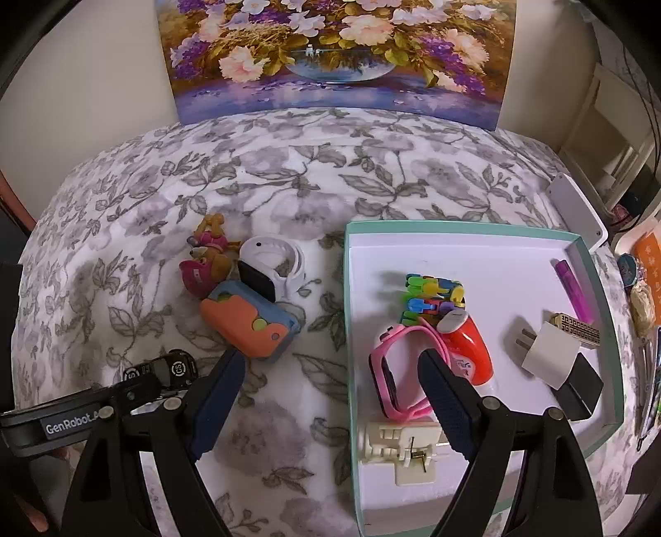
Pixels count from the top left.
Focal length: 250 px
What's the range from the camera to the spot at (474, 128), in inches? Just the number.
12.8
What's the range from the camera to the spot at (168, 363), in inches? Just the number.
6.1
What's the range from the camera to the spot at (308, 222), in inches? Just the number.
9.0
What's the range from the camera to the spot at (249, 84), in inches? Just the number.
12.2
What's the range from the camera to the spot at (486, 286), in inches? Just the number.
7.6
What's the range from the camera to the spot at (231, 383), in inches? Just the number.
3.7
